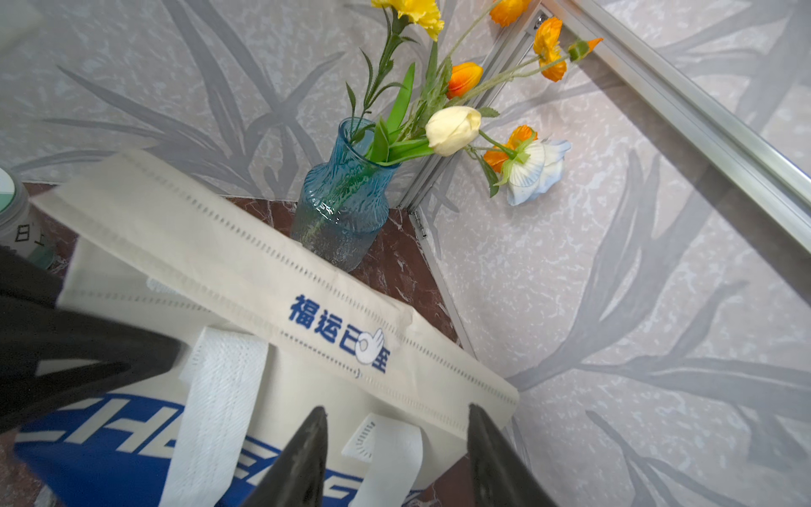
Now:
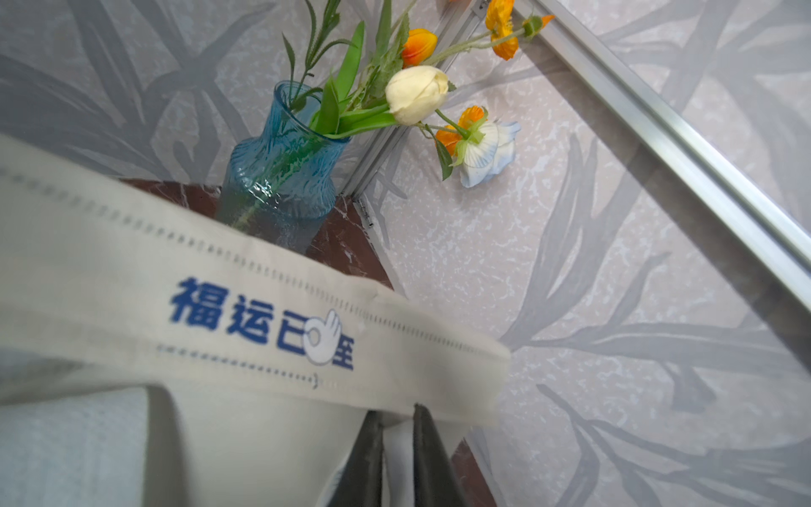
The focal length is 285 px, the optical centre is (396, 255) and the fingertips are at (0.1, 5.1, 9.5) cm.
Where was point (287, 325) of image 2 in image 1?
[348, 334]
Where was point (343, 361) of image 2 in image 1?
[379, 366]
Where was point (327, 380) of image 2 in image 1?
[366, 375]
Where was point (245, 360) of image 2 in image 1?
[320, 350]
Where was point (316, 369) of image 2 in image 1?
[360, 366]
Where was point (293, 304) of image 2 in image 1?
[354, 321]
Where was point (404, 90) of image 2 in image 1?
[440, 128]
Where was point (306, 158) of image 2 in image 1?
[362, 181]
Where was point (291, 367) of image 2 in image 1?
[345, 361]
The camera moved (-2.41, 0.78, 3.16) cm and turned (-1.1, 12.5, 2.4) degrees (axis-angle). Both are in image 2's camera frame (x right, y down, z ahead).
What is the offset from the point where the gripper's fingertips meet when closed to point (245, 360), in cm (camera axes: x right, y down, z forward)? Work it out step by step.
Match in image 1: (320, 350)
Lens distortion: small
Without the rotation = (320, 350) rotated by (1.1, -12.5, -2.4) degrees = (253, 357)
Parallax in x = 253 − 245 = 8 px, too small to triangulate
Depth ≈ 7.6 cm
Right of the camera ≈ -4.0 cm
Down from the camera ≈ 2.6 cm
Offset = (right, down, depth) − fingertips = (-4.0, 2.6, 7.6) − (0.1, 5.1, 9.5) = (-4.1, -2.5, -1.9) cm
Would closing now pinch that exact spot? no
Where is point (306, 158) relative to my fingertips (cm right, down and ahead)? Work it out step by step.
Match in image 1: (362, 181)
Lens distortion: small
Without the rotation = (362, 181) rotated by (1.1, -12.5, -2.4) degrees = (292, 174)
Parallax in y = 174 − 158 = 16 px
Pixels from centre = 174 − 255 = -81 px
Depth = (focal length × move down − pixels from centre × move ahead) / parallax = (285 × 0.78 − (-81) × 3.16) / 16 = (222.3 − (-255.96)) / 16 = 478.26 / 16 = 29.9 cm
Right of the camera ≈ -9.4 cm
Down from the camera ≈ -9.5 cm
Offset = (right, down, depth) − fingertips = (-9.4, -9.5, 29.9) − (0.1, 5.1, 9.5) = (-9.5, -14.6, 20.4) cm
Would closing now pinch that exact spot? no
